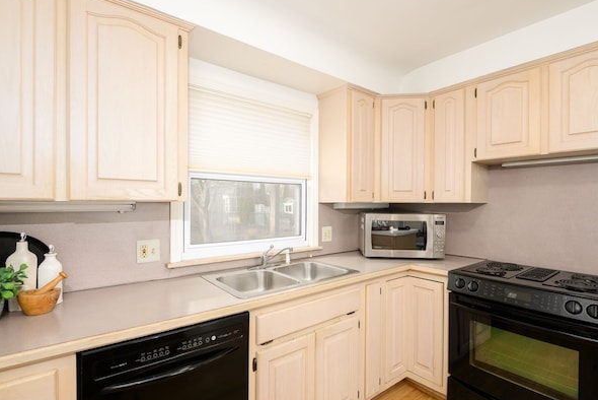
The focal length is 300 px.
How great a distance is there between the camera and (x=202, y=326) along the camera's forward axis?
1.25m

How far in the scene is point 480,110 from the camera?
2134 millimetres

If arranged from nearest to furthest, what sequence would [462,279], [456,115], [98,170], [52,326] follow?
[52,326] → [98,170] → [462,279] → [456,115]

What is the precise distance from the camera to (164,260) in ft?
5.82

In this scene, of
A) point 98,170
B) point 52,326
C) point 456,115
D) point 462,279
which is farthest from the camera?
point 456,115

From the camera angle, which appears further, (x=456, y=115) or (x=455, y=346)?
(x=456, y=115)

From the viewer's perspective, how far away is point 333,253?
262 centimetres

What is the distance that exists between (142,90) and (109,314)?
0.98 metres

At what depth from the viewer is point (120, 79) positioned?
136 centimetres

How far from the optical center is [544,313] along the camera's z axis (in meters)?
1.51

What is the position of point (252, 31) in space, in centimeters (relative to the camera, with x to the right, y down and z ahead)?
(-27, -98, 178)

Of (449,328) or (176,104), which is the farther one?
(449,328)

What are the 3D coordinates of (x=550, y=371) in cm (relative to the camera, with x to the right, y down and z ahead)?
(131, 89, 152)

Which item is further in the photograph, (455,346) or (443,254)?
(443,254)

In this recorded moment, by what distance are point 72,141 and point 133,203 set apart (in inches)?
17.8

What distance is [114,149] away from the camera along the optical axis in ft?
4.44

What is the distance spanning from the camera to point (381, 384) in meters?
2.03

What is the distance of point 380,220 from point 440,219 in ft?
1.48

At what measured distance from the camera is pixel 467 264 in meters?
2.21

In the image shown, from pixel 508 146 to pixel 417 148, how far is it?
0.63 metres

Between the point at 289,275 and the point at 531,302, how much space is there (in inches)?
55.6

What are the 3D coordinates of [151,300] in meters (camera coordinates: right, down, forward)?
(-0.68, 0.46, 1.40)

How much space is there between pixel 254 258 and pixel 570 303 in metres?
1.78
